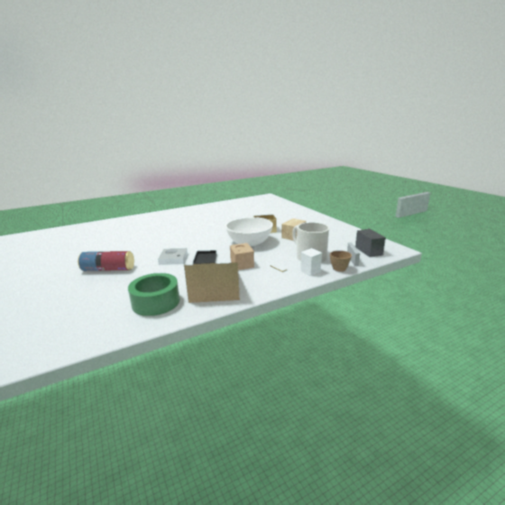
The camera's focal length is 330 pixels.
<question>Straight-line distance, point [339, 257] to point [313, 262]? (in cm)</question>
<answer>9.7 cm</answer>
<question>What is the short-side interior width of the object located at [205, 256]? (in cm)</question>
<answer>5.6 cm</answer>
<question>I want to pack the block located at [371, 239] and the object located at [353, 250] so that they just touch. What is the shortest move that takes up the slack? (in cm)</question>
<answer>3.8 cm</answer>
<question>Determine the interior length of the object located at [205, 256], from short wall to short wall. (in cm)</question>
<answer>8.2 cm</answer>
